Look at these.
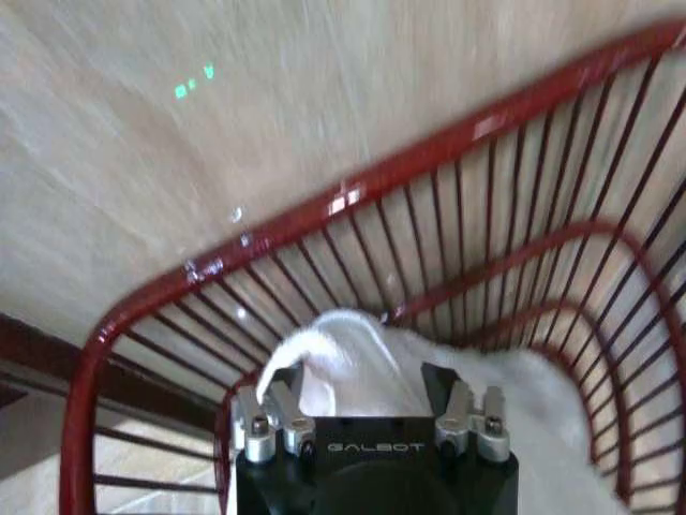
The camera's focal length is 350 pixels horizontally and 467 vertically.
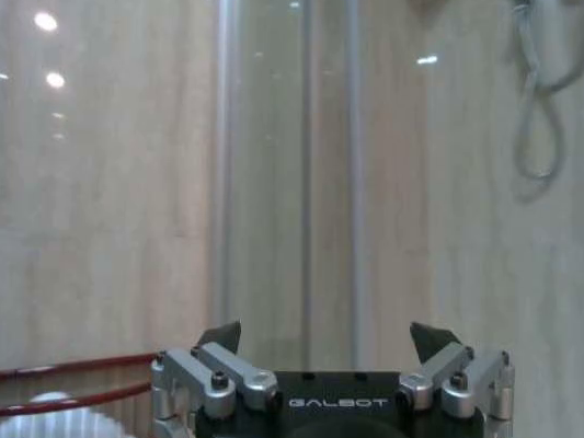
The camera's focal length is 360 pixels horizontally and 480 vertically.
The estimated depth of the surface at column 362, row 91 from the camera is 120.2cm.
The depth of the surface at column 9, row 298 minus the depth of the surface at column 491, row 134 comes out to -42.3cm.
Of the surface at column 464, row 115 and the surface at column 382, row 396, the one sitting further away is the surface at column 464, row 115.
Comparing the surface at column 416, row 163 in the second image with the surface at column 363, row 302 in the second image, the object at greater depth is the surface at column 416, row 163 in the second image.
